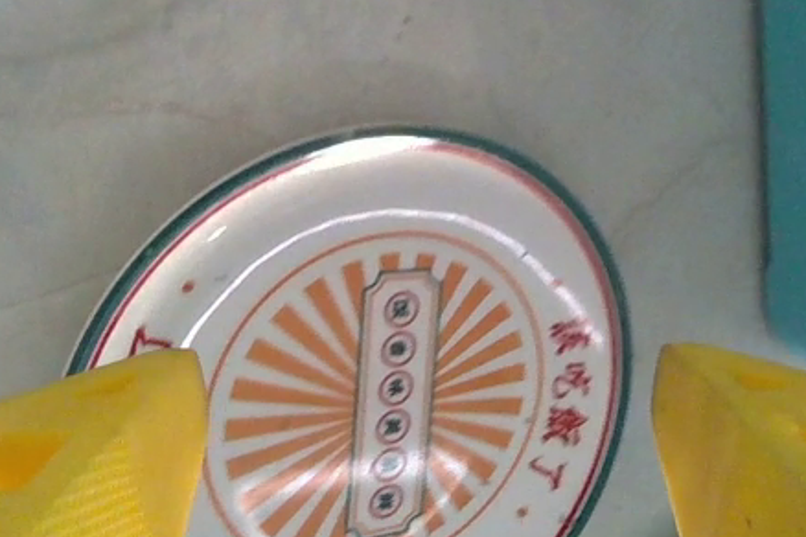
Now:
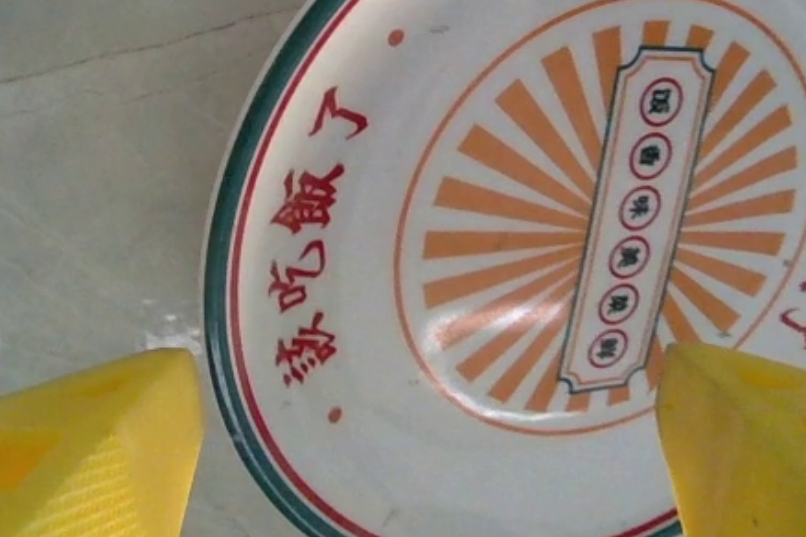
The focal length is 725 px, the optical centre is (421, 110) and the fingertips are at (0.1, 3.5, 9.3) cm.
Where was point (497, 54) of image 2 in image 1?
[269, 288]
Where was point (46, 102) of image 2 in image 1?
out of view
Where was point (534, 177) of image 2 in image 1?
[307, 372]
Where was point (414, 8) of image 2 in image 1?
[202, 265]
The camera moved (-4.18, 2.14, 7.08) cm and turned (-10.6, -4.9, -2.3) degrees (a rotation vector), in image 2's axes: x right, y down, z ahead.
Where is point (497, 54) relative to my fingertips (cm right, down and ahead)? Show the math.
In image 1: (269, 288)
Lens distortion: small
With the camera's turn undone = (269, 288) rotated by (10.6, 4.9, 2.3) degrees = (332, 144)
Disparity in x = 332 - 497 = -165 px
Pixels from centre = 332 - 421 = -89 px
Depth = (focal length * move right - pixels from centre * move ahead) / disparity = (725 * (-4.18) - (-89) * 7.08) / (-165) = (-3030.5 - (-630.12)) / (-165) = -2400.38 / (-165) = 14.5 cm
Right of the camera = (x - centre x) * depth / focal length = (497 - 421) * 14.5 / 725 = 1.5 cm
Down from the camera = (y - centre y) * depth / focal length = (54 - 110) * 14.5 / 725 = -1.1 cm
Offset = (right, down, depth) - fingertips = (1.5, -1.1, 14.5) - (0.1, 3.5, 9.3) = (1.4, -4.6, 5.2) cm
If I closed now, would that point be between the fingertips? no
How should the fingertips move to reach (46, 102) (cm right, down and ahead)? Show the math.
In image 1: out of view, so can't triangulate
Depth ≈ 12.3 cm
Right of the camera = (x - centre x) * depth / focal length = (46 - 421) * 12.3 / 725 = -6.4 cm
Down from the camera = (y - centre y) * depth / focal length = (102 - 110) * 12.3 / 725 = -0.1 cm
Offset = (right, down, depth) - fingertips = (-6.4, -0.1, 12.3) - (0.1, 3.5, 9.3) = (-6.5, -3.6, 3.0) cm
If I closed now, would that point be between the fingertips? no
